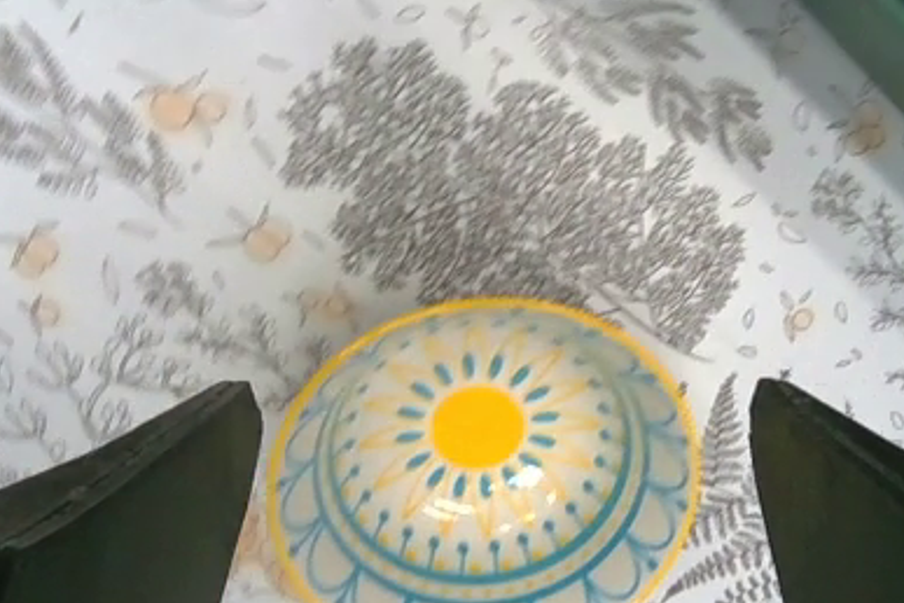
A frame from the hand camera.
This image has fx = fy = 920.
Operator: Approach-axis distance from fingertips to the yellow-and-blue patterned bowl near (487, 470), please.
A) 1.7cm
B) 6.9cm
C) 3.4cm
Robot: B)
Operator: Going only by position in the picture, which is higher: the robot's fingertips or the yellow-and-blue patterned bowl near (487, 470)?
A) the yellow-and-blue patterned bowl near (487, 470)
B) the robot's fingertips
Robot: B)
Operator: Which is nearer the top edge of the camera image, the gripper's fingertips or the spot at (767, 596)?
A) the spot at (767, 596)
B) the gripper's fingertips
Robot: B)
